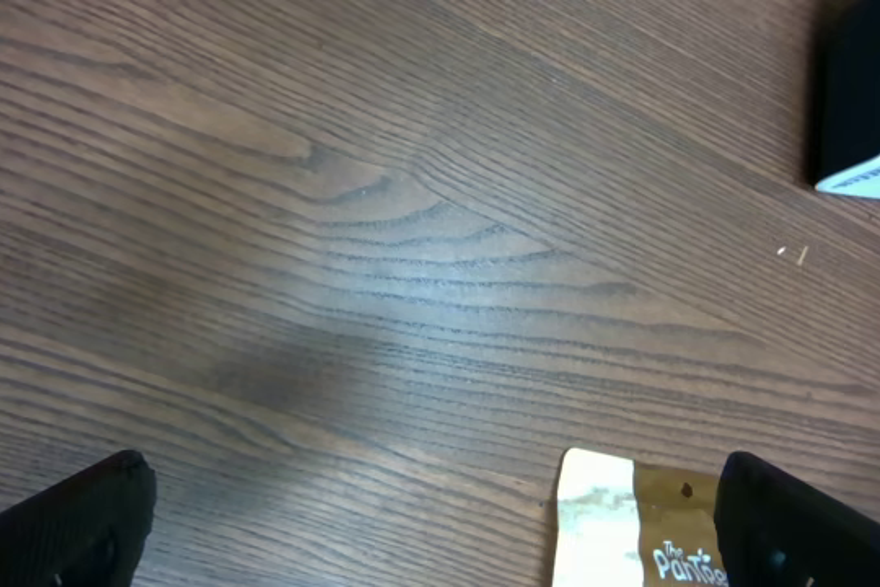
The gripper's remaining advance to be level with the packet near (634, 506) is 5.2 in.
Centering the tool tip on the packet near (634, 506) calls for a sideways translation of 4.3 in right.
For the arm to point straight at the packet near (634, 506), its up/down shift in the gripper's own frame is 6.0 in down.
